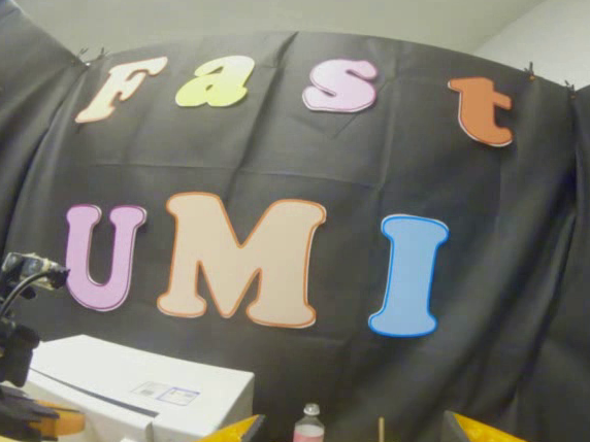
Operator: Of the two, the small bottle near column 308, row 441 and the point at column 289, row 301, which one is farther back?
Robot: point at column 289, row 301
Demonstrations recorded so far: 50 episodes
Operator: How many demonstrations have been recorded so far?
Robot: So far, 50 episodes have been recorded.
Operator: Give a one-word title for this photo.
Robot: Lettering
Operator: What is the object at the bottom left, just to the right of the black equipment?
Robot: A white box
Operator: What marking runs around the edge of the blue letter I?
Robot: It has a darker blue outline running just inside its edge.
